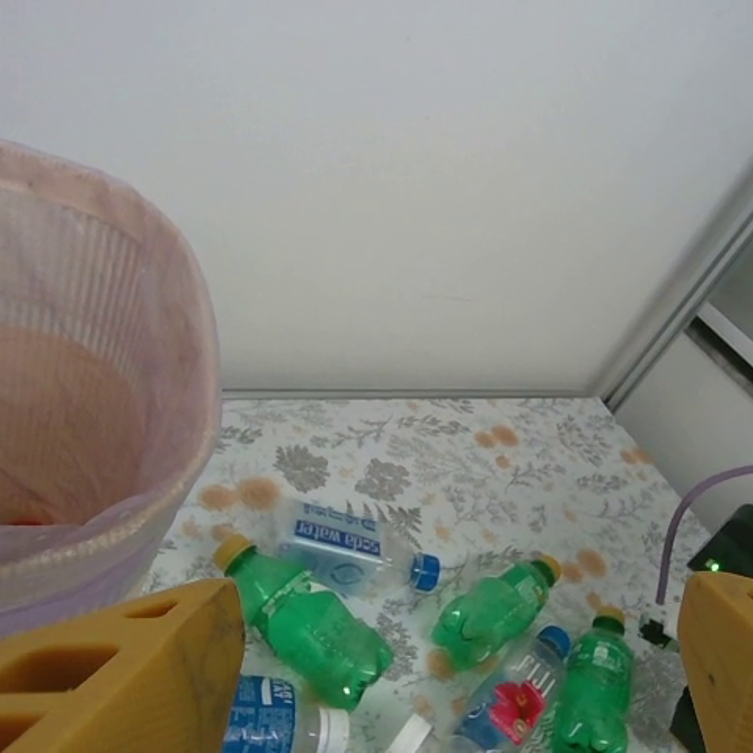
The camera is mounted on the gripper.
(1) Reading the scene right to left like a line of text, which comes first, the blue cap @ (x=551, y=634) or the green bottle @ (x=306, y=626)?
(A) the blue cap (B) the green bottle
Solution: A
(2) Suppose a robot labels objects in order along a horizontal pass, and the green bottle @ (x=306, y=626) gets a later label than the blue cap @ (x=551, y=634). Did it start at the left or right?
(A) left (B) right
Solution: B
